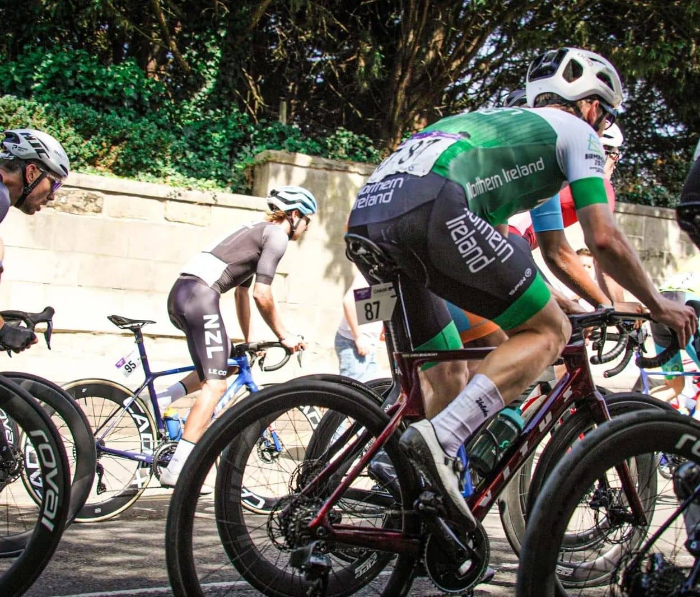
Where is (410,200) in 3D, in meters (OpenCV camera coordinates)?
(0.22, -0.35, 2.92)

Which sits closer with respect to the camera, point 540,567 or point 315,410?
point 540,567

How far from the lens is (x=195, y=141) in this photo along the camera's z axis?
1070cm

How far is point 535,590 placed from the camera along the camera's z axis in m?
2.47

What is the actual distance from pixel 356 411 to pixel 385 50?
34.5 ft

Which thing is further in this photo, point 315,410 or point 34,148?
point 34,148

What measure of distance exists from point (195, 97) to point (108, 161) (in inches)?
83.6

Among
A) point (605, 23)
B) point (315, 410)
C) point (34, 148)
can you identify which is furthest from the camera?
point (605, 23)

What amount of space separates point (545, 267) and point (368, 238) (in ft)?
27.5

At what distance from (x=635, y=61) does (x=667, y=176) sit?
309cm

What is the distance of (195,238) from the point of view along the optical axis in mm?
9312

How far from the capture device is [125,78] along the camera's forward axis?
1046 centimetres

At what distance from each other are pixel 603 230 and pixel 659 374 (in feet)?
16.0

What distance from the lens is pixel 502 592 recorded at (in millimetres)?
3566

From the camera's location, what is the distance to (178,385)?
5797 mm

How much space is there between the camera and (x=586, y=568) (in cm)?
298

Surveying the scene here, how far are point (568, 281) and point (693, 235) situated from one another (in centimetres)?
73

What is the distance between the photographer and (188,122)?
1094 centimetres

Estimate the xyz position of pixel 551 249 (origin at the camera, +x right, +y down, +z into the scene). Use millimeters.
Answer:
(939, -228, 3822)

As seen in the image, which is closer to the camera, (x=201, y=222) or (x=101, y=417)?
(x=101, y=417)

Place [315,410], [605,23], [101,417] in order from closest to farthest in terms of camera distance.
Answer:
[315,410] < [101,417] < [605,23]

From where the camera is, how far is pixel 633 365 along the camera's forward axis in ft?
34.2

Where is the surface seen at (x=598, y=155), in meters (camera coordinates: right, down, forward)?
(0.90, -0.52, 2.98)
